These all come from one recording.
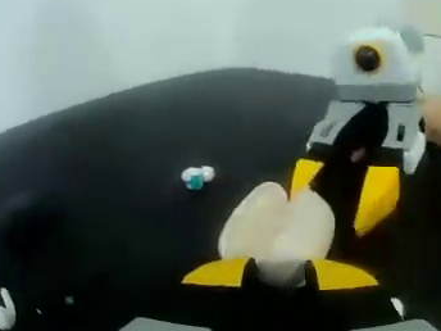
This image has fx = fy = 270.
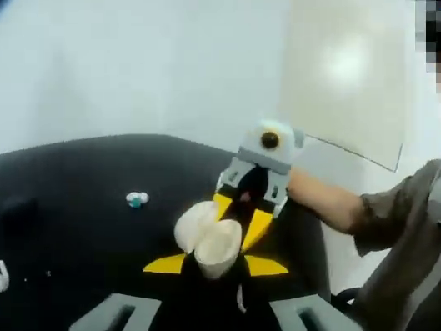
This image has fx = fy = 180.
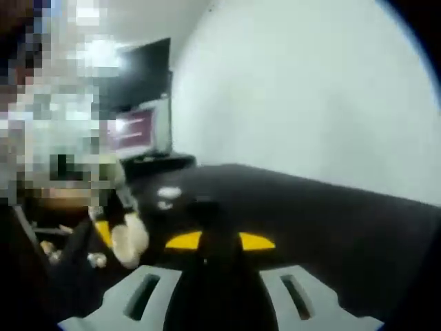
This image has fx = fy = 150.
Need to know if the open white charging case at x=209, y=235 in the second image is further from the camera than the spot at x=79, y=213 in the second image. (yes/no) No
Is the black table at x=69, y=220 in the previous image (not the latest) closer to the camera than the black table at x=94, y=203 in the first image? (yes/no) Yes
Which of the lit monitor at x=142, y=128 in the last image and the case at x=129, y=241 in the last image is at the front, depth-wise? case
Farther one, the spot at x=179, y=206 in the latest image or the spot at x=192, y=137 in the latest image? spot at x=192, y=137 in the latest image
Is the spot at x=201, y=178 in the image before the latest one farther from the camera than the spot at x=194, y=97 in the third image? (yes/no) No
